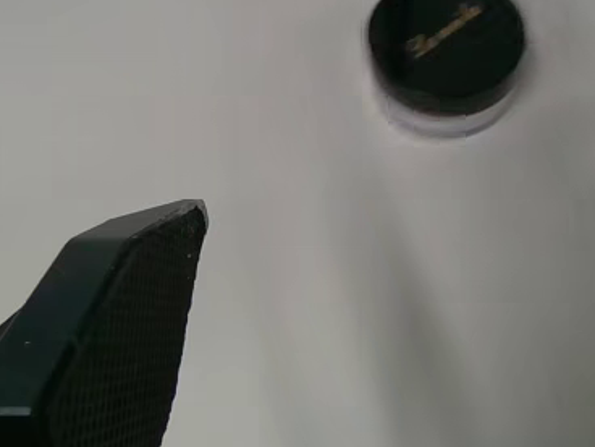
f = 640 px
depth at point 400,99: 19.9 centimetres.
depth at the compacts at 443,46: 19.5 centimetres.
depth at point 503,21: 19.5 centimetres.
depth at point 384,80: 20.1 centimetres.
depth at point 70,327: 6.5 centimetres.
depth at point 485,51: 19.2 centimetres.
distance camera to point 364,131: 21.7 centimetres.
